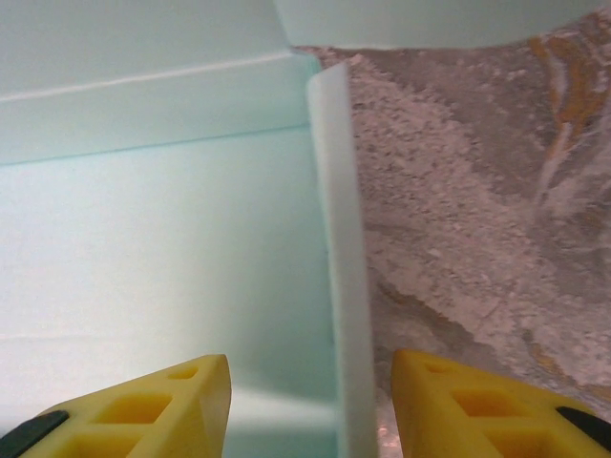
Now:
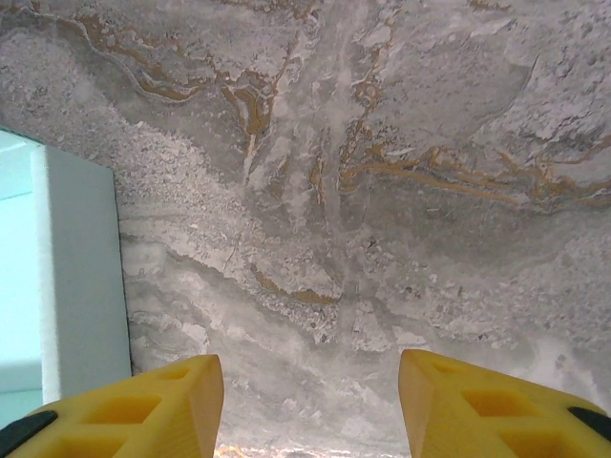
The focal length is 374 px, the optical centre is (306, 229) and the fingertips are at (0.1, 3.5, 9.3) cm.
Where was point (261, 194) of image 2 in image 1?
[563, 225]
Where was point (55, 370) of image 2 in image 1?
out of view
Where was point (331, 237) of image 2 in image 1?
out of view
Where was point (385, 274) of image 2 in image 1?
out of view
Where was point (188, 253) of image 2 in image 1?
[417, 293]
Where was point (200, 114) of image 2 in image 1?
[474, 66]
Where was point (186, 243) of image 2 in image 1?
[416, 277]
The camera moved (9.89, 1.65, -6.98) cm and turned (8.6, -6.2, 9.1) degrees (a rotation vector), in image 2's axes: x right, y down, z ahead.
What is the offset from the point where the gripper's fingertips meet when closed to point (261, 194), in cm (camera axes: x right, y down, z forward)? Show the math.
Same point in image 1: (563, 225)
Lens distortion: small
With the camera's turn undone = (563, 225) rotated by (-8.6, 6.2, -9.1) degrees = (628, 236)
Disparity in x = 628 - 261 = 367 px
Pixels from centre = 628 - 306 = 322 px
Depth = (focal length * move right - pixels from centre * move ahead) / disparity = (374 * 9.89 - 322 * (-6.98)) / 367 = (3698.86 - (-2247.56)) / 367 = 5946.42 / 367 = 16.2 cm
Right of the camera = (x - centre x) * depth / focal length = (261 - 306) * 16.2 / 374 = -1.9 cm
Down from the camera = (y - centre y) * depth / focal length = (194 - 229) * 16.2 / 374 = -1.5 cm
Offset = (right, down, depth) - fingertips = (-1.9, -1.5, 16.2) - (0.1, 3.5, 9.3) = (-2.0, -5.0, 6.9) cm
If I closed now, would that point be between the fingertips? no
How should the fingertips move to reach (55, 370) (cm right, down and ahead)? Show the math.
Same point in image 1: out of view, so can't triangulate
Depth by eye ~ 13.1 cm
Right of the camera = (x - centre x) * depth / focal length = (55 - 306) * 13.1 / 374 = -8.8 cm
Down from the camera = (y - centre y) * depth / focal length = (370 - 229) * 13.1 / 374 = 4.9 cm
Offset = (right, down, depth) - fingertips = (-8.8, 4.9, 13.1) - (0.1, 3.5, 9.3) = (-8.9, 1.4, 3.8) cm
If I closed now, would that point be between the fingertips? no
